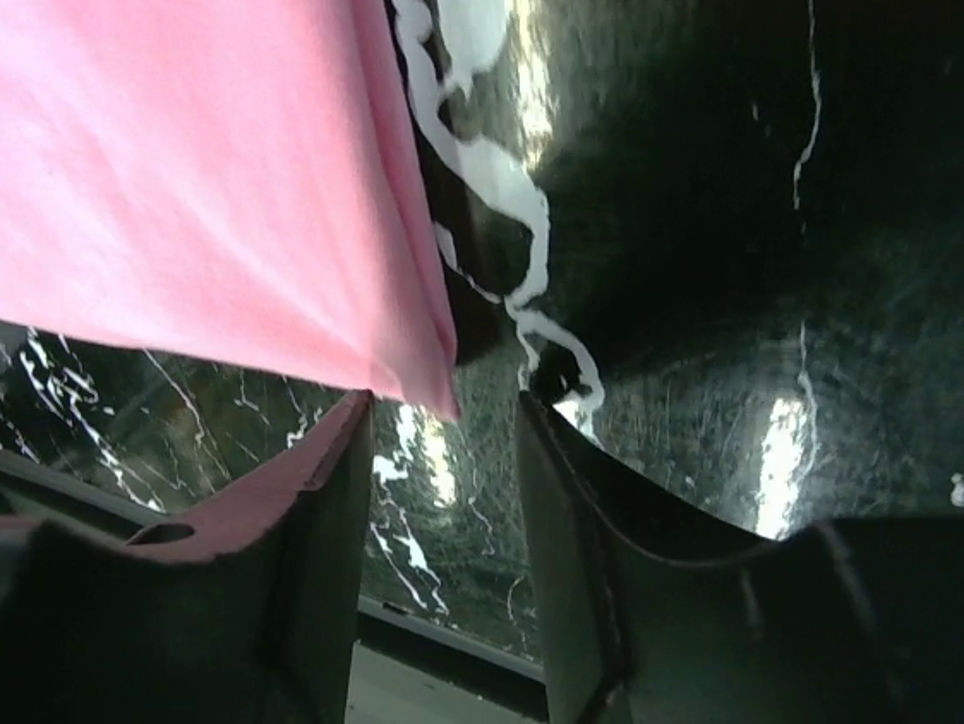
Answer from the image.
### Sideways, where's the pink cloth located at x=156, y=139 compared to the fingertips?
Left by 6.0 cm

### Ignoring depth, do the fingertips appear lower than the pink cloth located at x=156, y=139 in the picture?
Yes

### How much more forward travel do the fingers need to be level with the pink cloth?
~3.9 cm

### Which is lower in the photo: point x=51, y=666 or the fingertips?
Point x=51, y=666

